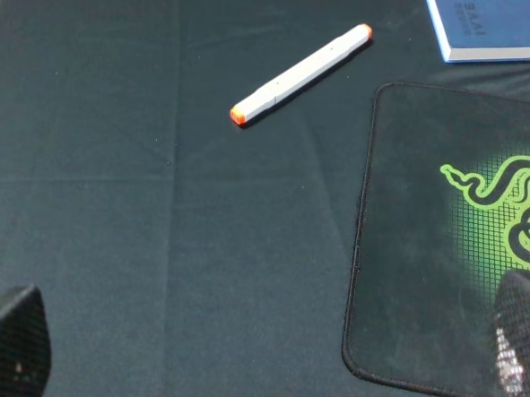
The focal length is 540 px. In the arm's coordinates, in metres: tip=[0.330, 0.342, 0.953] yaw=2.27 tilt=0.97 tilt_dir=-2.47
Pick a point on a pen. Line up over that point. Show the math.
Pen: at (301, 73)
Where the gripper would land: below the picture
Error right in the picture ≈ 0.051 m
Error up in the picture ≈ 0.276 m
Picture right, in the arm's axes = (cos(yaw), sin(yaw)) = (cos(2.27), sin(2.27)) = (-0.644, 0.765)
Picture up, in the arm's axes = (-sin(yaw), cos(yaw)) = (-0.765, -0.644)
Move = error right · picture right + error up · picture up = 0.051 · (-0.644, 0.765) + 0.276 · (-0.765, -0.644) = (-0.244, -0.139) m
New position = tip + move = (0.330, 0.342) + (-0.244, -0.139) = (0.086, 0.203) m
Distance to move = √((-0.244)² + (-0.139)²) = 0.281 m
Lined up before the move (within 0.02 m)? 0.281 ≥ 0.02, so no
